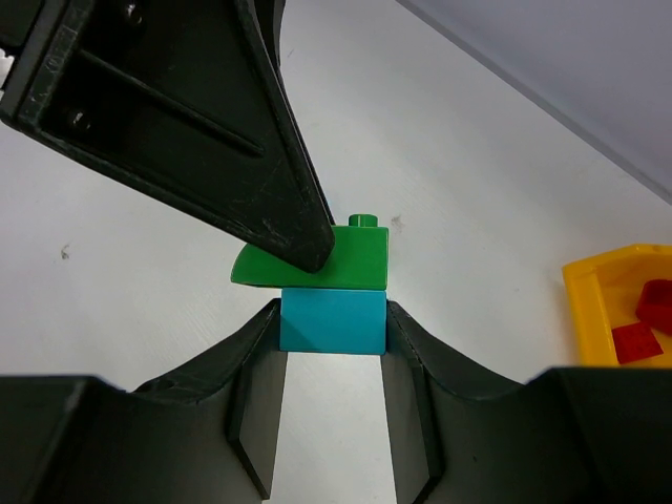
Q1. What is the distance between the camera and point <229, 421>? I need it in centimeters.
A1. 7.1 centimeters.

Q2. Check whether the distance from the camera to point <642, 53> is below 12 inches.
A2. Nope.

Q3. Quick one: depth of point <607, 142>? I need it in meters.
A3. 0.510 meters.

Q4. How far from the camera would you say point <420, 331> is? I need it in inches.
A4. 4.3 inches.

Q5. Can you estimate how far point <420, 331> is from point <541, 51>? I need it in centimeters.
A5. 54.5 centimeters.

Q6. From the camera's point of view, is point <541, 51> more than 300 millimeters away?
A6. Yep.

